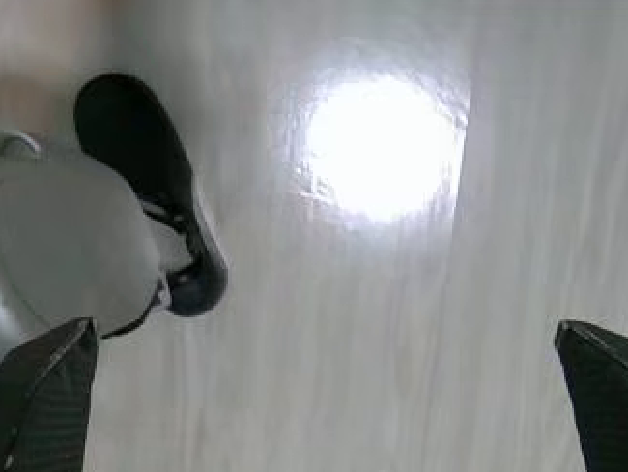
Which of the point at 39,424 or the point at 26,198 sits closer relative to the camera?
the point at 39,424

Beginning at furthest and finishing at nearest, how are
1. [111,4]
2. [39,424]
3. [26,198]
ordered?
[111,4] → [26,198] → [39,424]

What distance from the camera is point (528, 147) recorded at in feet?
2.034

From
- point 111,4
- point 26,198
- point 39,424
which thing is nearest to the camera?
point 39,424

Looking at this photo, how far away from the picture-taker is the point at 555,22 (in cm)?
60.4

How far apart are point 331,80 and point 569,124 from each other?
18.9cm

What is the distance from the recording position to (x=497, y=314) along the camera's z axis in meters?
0.642

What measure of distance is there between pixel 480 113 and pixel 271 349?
0.250m

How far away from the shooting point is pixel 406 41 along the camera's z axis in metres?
0.602

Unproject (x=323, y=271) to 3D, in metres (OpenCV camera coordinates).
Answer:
(0.007, 0.028, 0.630)

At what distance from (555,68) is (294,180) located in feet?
0.717

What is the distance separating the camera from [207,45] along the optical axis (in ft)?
1.946

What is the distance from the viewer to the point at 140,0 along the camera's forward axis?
0.582 meters

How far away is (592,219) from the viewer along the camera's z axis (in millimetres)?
629

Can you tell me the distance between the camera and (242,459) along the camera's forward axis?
0.654 m

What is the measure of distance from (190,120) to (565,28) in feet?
0.965

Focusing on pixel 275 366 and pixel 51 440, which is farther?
pixel 275 366

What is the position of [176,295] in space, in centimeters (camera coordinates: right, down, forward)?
(-10.1, 4.3, 56.9)

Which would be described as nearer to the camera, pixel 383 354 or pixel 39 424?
pixel 39 424

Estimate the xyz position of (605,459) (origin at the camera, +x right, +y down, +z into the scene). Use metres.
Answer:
(0.037, 0.028, 0.100)

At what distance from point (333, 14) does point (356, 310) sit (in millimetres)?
233

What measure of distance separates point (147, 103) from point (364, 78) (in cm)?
16.7

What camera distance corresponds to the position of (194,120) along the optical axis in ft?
1.976
